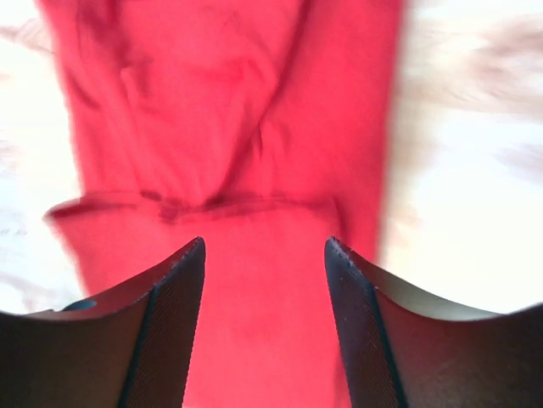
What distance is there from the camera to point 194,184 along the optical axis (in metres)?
0.22

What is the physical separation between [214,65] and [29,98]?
20.2 centimetres

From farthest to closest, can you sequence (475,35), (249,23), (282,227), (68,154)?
(68,154) > (282,227) > (249,23) > (475,35)

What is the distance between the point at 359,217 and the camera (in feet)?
0.66

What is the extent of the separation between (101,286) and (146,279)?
199 millimetres

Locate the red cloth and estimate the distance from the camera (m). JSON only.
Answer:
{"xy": [228, 128], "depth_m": 0.202}

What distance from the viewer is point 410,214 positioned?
19.5cm

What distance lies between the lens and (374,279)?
95 mm

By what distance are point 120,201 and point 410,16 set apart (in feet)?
0.73

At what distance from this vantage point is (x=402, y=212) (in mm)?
196

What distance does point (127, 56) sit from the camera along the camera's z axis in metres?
0.22

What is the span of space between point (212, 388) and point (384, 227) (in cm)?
18.9

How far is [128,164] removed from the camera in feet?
0.78

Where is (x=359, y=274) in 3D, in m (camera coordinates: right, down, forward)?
(0.028, 0.022, 0.100)

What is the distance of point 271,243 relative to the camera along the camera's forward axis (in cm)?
21.4

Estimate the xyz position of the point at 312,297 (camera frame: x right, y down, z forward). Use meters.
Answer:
(0.030, 0.063, 0.217)

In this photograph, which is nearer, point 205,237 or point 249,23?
point 249,23

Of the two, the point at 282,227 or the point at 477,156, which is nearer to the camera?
the point at 477,156
